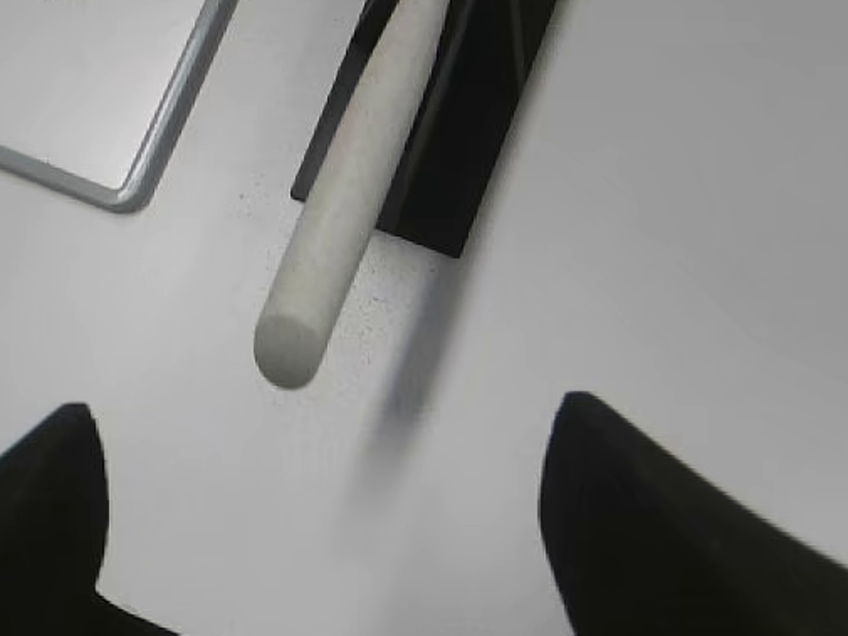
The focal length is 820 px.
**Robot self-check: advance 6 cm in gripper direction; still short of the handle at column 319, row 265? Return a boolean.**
true

